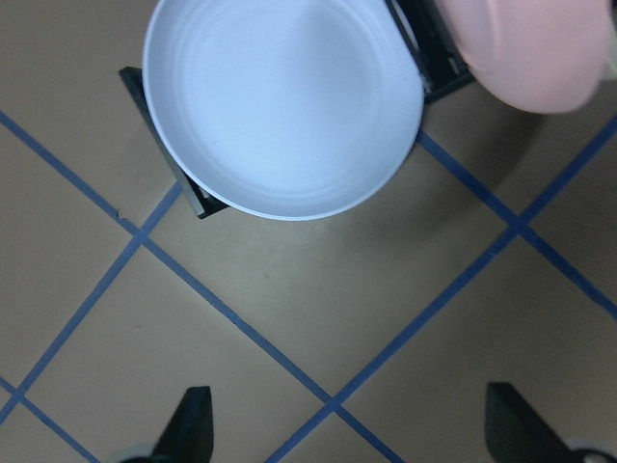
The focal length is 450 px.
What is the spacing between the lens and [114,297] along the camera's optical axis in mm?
394

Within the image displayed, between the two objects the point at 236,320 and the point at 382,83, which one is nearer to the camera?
the point at 382,83

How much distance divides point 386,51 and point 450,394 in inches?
10.83

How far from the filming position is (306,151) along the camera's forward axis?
1.078 feet

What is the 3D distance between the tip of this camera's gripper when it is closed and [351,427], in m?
0.261

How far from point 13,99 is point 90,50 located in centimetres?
8.6

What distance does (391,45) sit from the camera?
302mm

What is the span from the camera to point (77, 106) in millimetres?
355

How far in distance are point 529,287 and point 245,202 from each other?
9.06 inches

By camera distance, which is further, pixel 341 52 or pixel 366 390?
pixel 366 390

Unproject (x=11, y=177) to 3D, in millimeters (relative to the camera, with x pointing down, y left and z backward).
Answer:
(-48, 257, -382)

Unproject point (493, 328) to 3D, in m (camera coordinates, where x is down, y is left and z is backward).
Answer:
(0.077, -0.147, -0.360)

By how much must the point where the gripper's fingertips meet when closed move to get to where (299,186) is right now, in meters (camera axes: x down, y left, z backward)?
(-0.092, 0.021, -0.175)

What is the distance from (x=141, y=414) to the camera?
0.418 m

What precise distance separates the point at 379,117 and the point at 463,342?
194mm

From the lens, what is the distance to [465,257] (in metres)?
0.351

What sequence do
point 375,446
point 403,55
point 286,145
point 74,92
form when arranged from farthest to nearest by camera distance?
point 375,446, point 74,92, point 286,145, point 403,55

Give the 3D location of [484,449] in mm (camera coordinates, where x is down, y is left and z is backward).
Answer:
(183, -148, -380)

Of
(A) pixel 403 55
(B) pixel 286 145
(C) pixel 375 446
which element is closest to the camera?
(A) pixel 403 55

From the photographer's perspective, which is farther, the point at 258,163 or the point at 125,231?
the point at 125,231

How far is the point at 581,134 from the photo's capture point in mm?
322

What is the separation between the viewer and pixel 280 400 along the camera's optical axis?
39.6 centimetres

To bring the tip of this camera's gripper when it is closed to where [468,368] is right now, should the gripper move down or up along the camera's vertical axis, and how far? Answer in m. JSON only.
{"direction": "down", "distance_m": 0.054}

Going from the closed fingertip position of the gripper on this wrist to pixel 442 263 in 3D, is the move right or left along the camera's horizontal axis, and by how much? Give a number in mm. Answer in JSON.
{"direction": "right", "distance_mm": 91}

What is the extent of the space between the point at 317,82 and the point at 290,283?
0.159 metres

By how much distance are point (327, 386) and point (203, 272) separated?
0.145m

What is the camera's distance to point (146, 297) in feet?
1.282
